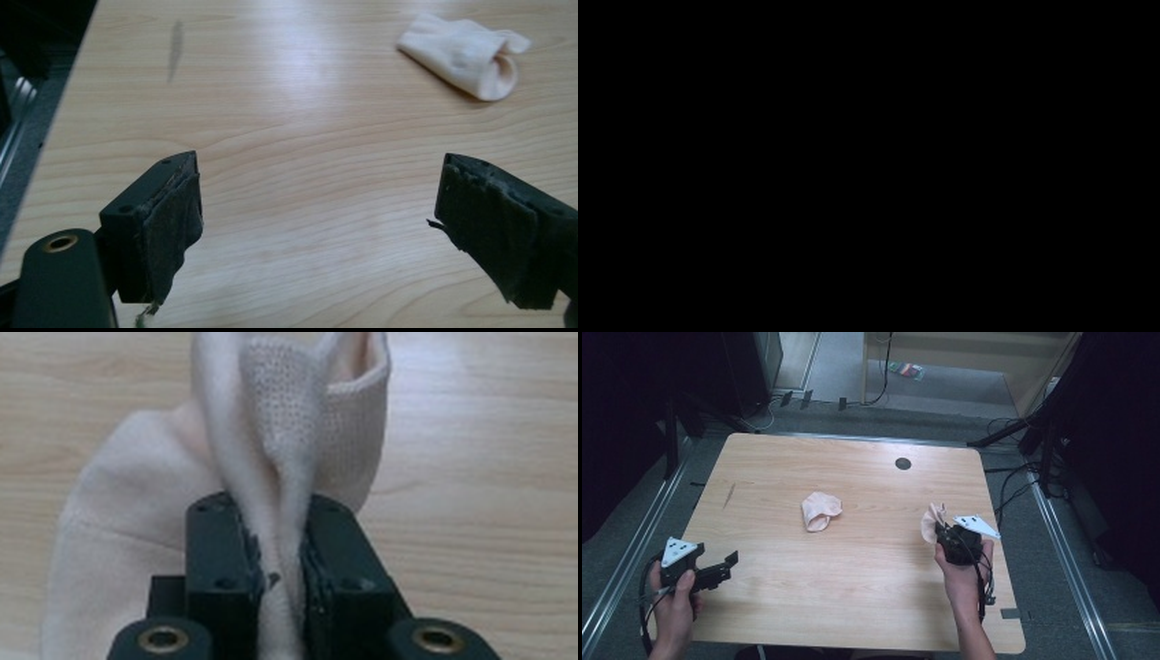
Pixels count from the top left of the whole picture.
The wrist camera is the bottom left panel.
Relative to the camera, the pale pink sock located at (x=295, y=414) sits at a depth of 10.3cm.
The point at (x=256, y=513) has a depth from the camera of 10.0cm.
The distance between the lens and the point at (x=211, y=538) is 9.0cm.
